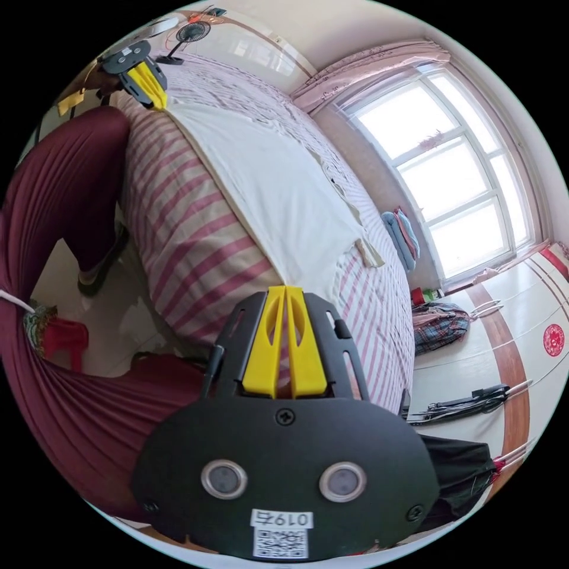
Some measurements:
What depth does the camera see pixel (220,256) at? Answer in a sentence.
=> The depth of pixel (220,256) is 19.0cm.
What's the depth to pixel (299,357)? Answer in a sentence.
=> The estimated depth of pixel (299,357) from the camera is 7.0cm.
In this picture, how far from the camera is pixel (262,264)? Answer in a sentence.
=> In this image, the depth of pixel (262,264) is roughly 20.7cm.
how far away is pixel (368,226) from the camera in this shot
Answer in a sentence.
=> Pixel (368,226) lies at roughly 80.9cm from the camera.
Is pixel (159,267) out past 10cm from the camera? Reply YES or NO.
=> YES
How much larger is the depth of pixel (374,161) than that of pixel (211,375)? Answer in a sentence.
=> The additional distance from the camera to pixel (374,161), beyond pixel (211,375), is 141.1cm.
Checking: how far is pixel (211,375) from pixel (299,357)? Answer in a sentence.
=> The direct distance between pixel (211,375) and pixel (299,357) works out to 3.9cm.
